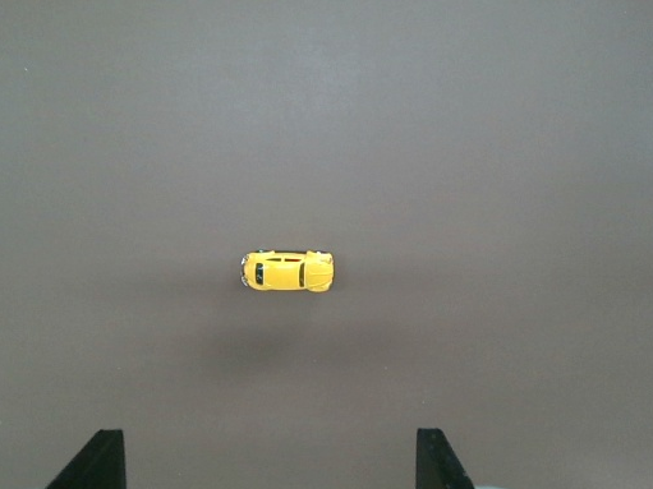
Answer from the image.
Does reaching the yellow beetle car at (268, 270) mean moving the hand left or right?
left
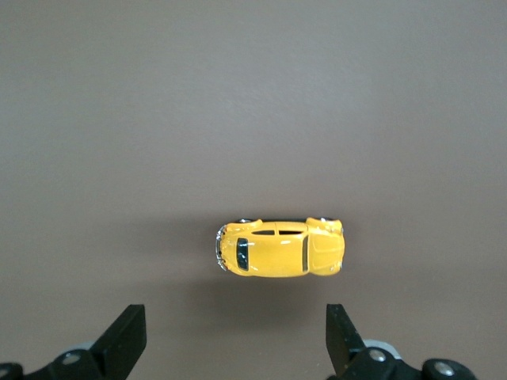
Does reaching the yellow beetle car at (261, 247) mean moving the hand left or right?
right
